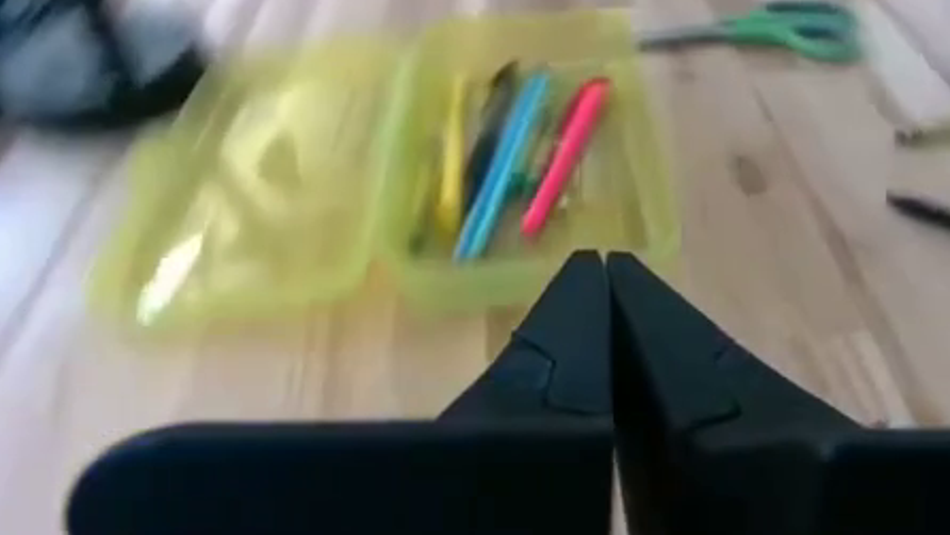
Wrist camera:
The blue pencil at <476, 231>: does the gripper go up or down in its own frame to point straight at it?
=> down
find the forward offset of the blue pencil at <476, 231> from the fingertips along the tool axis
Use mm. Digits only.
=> 231
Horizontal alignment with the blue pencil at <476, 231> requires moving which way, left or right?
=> left
